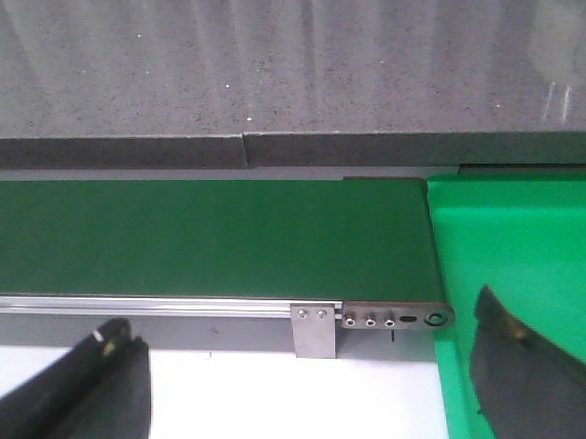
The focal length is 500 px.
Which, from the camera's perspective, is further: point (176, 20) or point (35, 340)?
point (176, 20)

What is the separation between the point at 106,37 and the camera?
29.43 inches

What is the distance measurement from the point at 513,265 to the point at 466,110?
0.165 meters

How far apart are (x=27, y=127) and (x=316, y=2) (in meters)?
0.486

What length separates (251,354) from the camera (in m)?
0.429

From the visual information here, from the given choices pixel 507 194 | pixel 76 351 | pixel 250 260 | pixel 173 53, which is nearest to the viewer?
pixel 76 351

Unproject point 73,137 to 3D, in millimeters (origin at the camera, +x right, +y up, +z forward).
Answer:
(-230, 86, 534)

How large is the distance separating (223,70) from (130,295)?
35.1 cm

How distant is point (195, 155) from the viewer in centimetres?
53.4

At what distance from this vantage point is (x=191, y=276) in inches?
15.87

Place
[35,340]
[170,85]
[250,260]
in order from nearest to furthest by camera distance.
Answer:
[250,260] < [35,340] < [170,85]

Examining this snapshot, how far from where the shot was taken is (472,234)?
51.6 cm

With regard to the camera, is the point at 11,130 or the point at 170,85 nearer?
the point at 11,130

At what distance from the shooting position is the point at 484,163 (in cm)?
52.6

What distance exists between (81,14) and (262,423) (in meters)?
0.736

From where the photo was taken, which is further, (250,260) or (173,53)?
(173,53)

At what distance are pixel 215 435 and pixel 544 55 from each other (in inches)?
22.06

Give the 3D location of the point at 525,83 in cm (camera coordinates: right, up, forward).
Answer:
(25.7, 15.0, 56.0)

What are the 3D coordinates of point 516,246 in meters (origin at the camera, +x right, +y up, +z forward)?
(0.220, -0.026, 0.500)

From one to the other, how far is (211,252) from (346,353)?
0.461ft

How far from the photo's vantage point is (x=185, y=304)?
388 millimetres

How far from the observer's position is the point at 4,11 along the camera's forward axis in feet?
2.849

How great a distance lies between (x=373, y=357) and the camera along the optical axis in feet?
1.371
